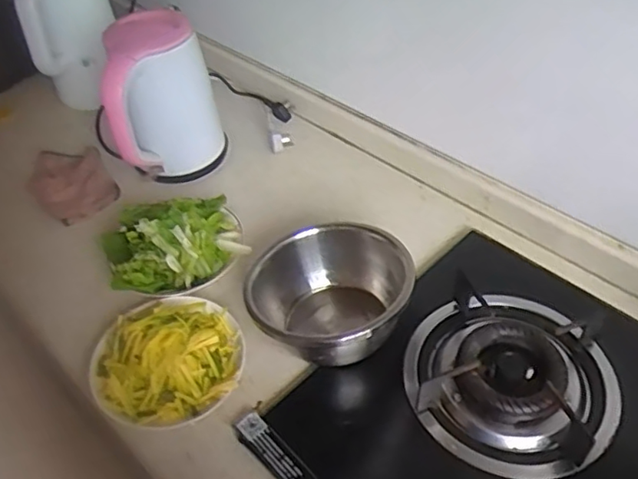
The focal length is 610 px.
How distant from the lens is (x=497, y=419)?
662mm

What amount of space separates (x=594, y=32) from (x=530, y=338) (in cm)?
108.0

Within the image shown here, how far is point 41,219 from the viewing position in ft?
4.602

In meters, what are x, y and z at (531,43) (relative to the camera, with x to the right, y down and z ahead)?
(0.574, -0.530, 1.640)

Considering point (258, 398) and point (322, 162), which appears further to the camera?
point (322, 162)

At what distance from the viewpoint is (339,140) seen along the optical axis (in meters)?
1.047

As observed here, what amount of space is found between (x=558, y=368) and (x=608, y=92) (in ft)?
3.679

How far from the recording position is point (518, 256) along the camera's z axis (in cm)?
84.8

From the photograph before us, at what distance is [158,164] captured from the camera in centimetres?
101.2

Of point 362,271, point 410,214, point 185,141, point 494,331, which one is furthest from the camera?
point 185,141

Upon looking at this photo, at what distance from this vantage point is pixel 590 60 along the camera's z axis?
1562 millimetres

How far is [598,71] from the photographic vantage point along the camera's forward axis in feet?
5.176

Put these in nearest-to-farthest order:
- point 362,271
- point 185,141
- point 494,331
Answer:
point 494,331
point 362,271
point 185,141

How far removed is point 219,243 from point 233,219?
5.2 cm

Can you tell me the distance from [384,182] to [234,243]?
29.1cm

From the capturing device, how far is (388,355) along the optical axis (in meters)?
0.762

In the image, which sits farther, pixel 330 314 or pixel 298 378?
pixel 330 314

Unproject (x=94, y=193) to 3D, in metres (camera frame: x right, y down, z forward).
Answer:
(-0.386, -0.078, 1.030)

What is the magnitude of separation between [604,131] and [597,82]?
0.134 m

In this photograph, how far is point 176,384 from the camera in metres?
0.706

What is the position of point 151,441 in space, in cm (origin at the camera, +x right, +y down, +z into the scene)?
(-18.7, 22.5, 67.5)

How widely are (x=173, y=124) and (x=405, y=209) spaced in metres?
0.425
